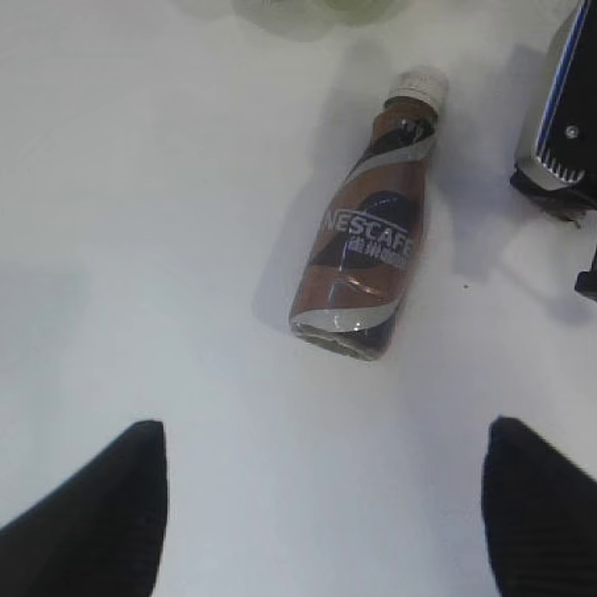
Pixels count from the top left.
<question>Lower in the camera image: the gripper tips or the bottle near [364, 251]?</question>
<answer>The gripper tips are lower in the camera image.</answer>
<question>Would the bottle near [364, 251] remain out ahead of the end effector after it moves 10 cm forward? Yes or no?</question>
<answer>yes</answer>
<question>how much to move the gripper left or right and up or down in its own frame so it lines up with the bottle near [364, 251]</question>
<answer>The in-plane displacement from the gripper axis to the bottle near [364, 251] amounts to 2.2 cm right and 2.8 cm down.</answer>
